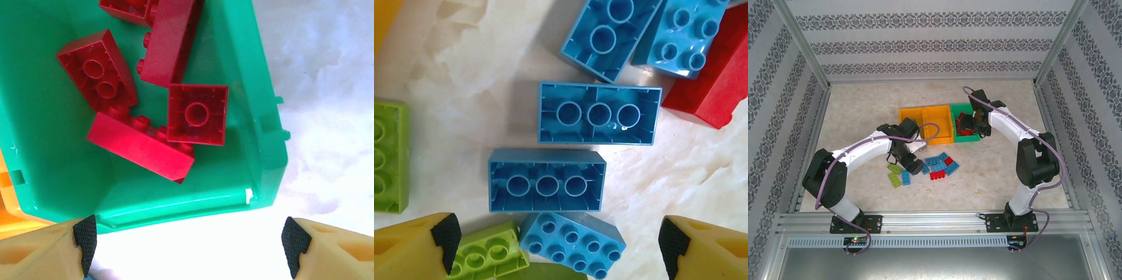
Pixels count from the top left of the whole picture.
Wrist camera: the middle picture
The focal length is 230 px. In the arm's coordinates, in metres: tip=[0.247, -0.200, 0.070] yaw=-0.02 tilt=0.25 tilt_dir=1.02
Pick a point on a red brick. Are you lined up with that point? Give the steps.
Red brick: pixel (716, 88)
Where the gripper would land: (550, 187)
Error right in the picture ≈ 0.083 m
Error up in the picture ≈ 0.055 m
Picture right, in the arm's axes = (cos(yaw), sin(yaw)) = (cos(-0.02), sin(-0.02)) = (1.000, -0.020)
Picture up, in the arm's axes = (-sin(yaw), cos(yaw)) = (0.020, 1.000)
Move = error right × picture right + error up × picture up = 0.083 × (1.000, -0.020) + 0.055 × (0.020, 1.000) = (0.084, 0.053) m
Target = tip + move = (0.247, -0.200) + (0.084, 0.053) = (0.331, -0.147) m
Distance to move = √(0.084² + 0.053²) = 0.099 m
Lined up (within 0.02 m)? 0.099 ≥ 0.02, so no
